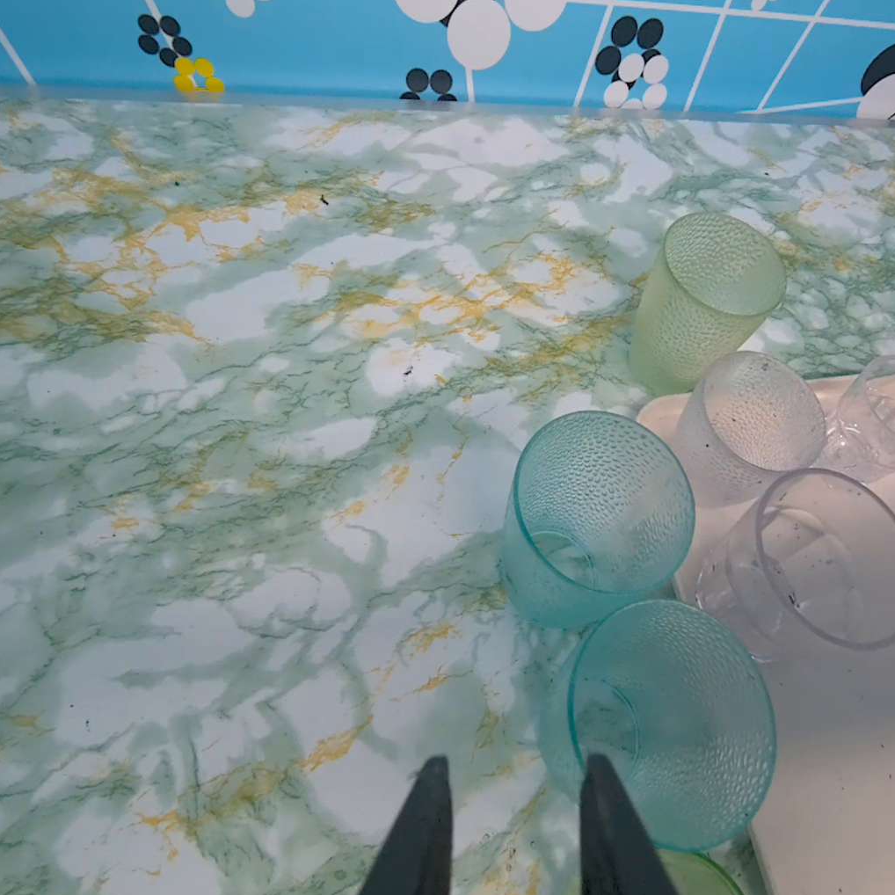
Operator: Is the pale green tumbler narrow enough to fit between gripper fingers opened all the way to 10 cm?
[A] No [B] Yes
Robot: B
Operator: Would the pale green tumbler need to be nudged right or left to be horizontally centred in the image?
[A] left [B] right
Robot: A
